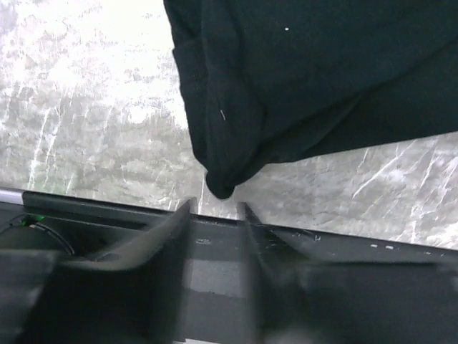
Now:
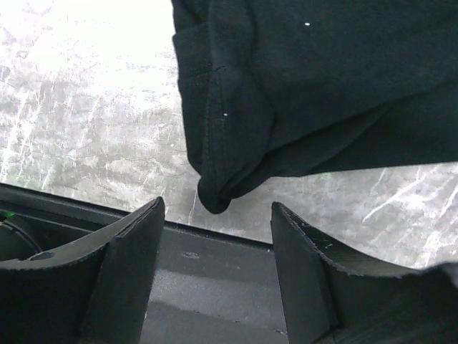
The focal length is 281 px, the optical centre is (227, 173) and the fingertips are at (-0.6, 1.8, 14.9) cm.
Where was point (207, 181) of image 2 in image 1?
[213, 173]
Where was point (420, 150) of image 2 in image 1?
[395, 129]
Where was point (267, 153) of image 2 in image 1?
[260, 144]
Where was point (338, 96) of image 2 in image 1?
[317, 89]
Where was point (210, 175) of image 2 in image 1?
[215, 168]
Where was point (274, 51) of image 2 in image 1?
[259, 56]
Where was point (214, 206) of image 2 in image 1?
[220, 195]
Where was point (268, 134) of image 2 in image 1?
[260, 127]
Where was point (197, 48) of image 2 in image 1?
[194, 58]
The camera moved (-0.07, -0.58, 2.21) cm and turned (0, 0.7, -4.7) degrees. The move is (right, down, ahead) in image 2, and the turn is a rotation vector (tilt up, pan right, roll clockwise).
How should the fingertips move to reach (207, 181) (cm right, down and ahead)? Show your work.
In image 1: (213, 173)
Lens distortion: small
Corrected for the turn = (213, 173) rotated by (0, -0.7, 4.7) degrees = (210, 172)
Parallax in y = 172 - 181 = -9 px, too small to triangulate
Depth by eye ≈ 15.6 cm
Right of the camera = (x - centre x) × depth / focal length = (207 - 227) × 15.6 / 281 = -1.1 cm
Down from the camera = (y - centre y) × depth / focal length = (181 - 173) × 15.6 / 281 = 0.4 cm
From the fingertips = (right, down, depth) - fingertips = (-1.1, 0.4, 15.6) - (-0.6, 1.8, 14.9) = (-0.5, -1.4, 0.7) cm
Between the fingers? maybe
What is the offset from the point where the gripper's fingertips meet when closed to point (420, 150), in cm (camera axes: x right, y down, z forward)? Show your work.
In image 1: (395, 129)
Lens distortion: small
Corrected for the turn = (395, 129) rotated by (0, -0.7, 4.7) degrees = (393, 143)
Parallax in x = 393 - 420 = -27 px
Pixels from centre = 393 - 227 = 166 px
Depth = (focal length × move right - pixels from centre × move ahead) / parallax = (281 × (-0.07) - 166 × 2.21) / (-27) = (-19.67 - 366.86) / (-27) = -386.53 / (-27) = 14.3 cm
Right of the camera = (x - centre x) × depth / focal length = (420 - 227) × 14.3 / 281 = 9.8 cm
Down from the camera = (y - centre y) × depth / focal length = (150 - 173) × 14.3 / 281 = -1.2 cm
From the fingertips = (right, down, depth) - fingertips = (9.8, -1.2, 14.3) - (-0.6, 1.8, 14.9) = (10.4, -3.0, -0.6) cm
Between the fingers? no
